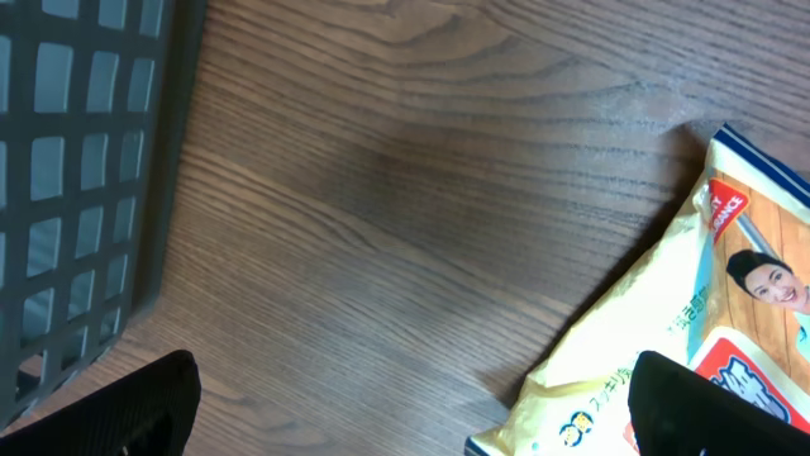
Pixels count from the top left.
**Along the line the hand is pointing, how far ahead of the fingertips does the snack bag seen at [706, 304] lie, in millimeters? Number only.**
80

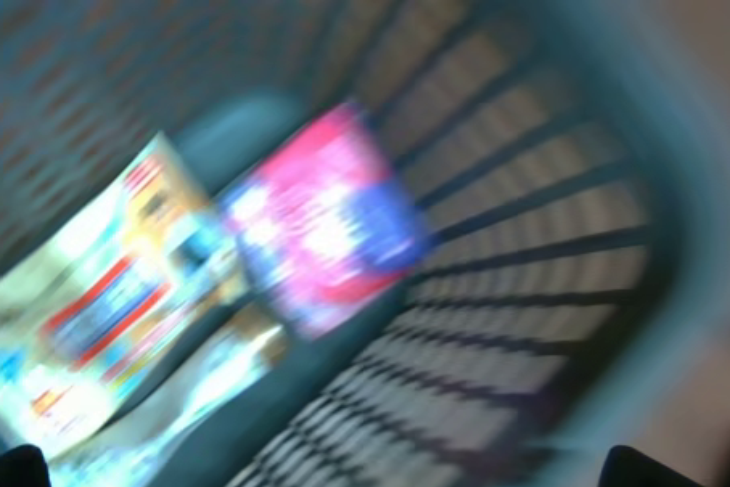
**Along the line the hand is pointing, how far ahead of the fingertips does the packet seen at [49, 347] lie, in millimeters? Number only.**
232

